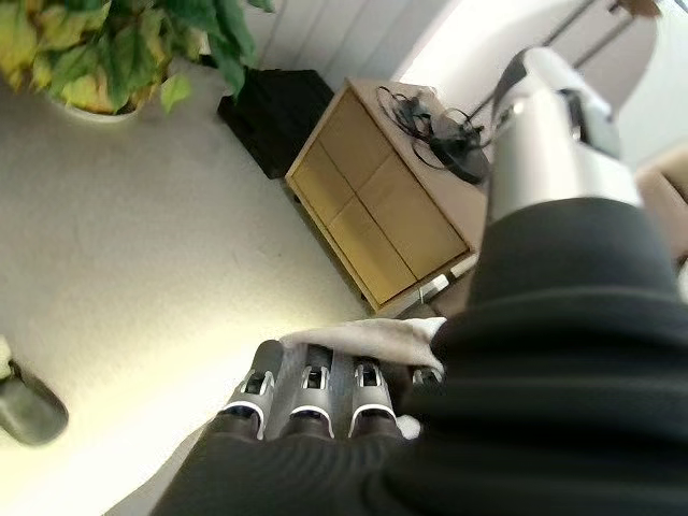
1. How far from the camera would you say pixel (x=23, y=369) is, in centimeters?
45.5 centimeters
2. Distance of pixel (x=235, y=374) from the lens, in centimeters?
58.5 centimeters
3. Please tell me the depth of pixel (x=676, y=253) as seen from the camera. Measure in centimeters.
61.8 centimeters
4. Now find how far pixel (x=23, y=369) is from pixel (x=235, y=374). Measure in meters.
0.293 meters
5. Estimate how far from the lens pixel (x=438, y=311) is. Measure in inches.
26.6 inches
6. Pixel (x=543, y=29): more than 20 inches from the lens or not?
yes
